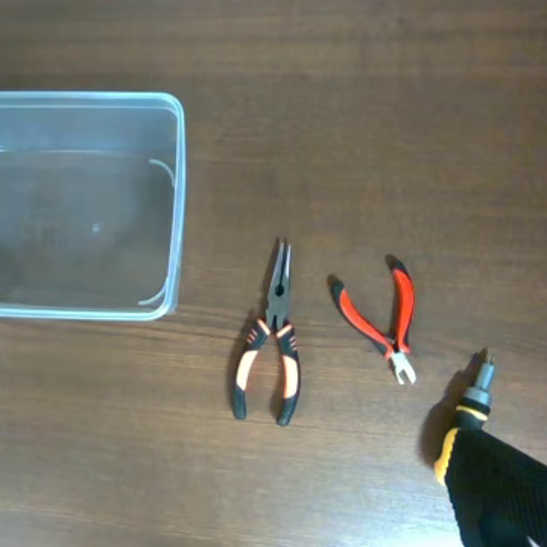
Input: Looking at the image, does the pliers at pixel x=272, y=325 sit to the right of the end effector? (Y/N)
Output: Y
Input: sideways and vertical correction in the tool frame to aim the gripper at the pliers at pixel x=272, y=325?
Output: 57 millimetres right / 167 millimetres down.
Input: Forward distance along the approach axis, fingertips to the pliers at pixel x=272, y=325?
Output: 329 millimetres.
